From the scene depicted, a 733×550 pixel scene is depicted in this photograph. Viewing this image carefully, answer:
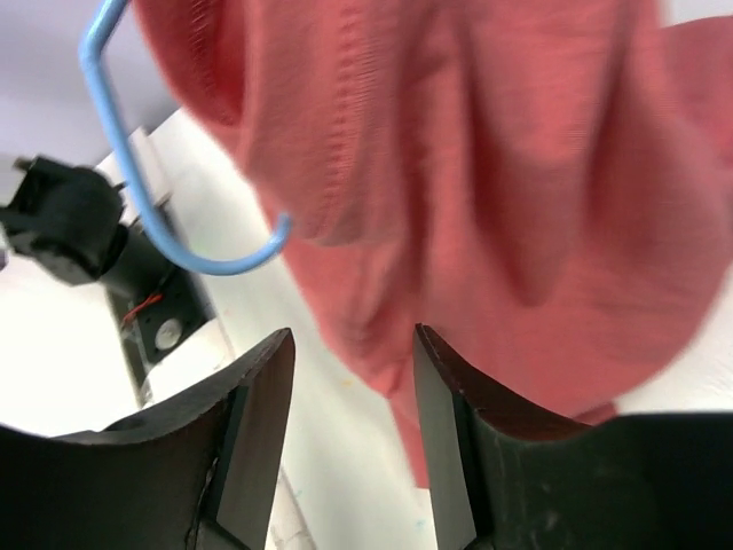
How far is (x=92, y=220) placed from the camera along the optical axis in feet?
1.210

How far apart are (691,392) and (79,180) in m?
0.452

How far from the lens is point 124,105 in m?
0.613

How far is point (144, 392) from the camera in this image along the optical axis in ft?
1.377

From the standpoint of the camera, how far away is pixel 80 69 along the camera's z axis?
56.0 cm

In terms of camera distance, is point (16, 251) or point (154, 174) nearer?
point (16, 251)

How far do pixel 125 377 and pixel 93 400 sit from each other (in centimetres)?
4.4

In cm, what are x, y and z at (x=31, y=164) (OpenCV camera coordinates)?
(-26.8, -9.1, 35.6)

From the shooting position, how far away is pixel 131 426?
0.071m

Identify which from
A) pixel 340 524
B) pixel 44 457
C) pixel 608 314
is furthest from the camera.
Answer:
pixel 340 524

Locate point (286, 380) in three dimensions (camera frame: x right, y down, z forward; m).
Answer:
(-0.024, 0.031, 0.135)

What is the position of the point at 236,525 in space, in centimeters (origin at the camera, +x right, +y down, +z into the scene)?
(-2.5, 4.7, 8.5)

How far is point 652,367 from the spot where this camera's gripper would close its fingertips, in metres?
0.165

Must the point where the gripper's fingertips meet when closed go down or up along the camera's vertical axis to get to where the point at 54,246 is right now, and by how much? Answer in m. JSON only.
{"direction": "up", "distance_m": 0.044}

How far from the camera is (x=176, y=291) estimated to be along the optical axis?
0.447 m

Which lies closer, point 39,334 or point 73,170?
point 73,170

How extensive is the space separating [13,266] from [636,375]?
2.538ft

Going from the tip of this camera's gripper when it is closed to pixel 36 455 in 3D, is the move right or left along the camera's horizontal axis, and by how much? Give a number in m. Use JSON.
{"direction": "left", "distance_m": 0.025}

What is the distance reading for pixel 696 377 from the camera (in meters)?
0.240

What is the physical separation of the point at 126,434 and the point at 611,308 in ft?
0.697

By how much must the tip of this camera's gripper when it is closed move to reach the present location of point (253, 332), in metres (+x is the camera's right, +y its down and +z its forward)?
(-0.094, 0.028, 0.242)

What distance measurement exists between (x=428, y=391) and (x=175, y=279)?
1.311 feet

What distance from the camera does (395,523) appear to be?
275 millimetres

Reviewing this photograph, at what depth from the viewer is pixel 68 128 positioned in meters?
0.599

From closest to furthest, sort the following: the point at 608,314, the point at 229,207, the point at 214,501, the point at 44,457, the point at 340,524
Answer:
the point at 44,457, the point at 214,501, the point at 608,314, the point at 340,524, the point at 229,207

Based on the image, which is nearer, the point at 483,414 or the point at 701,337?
the point at 483,414

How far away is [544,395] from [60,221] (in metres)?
0.367
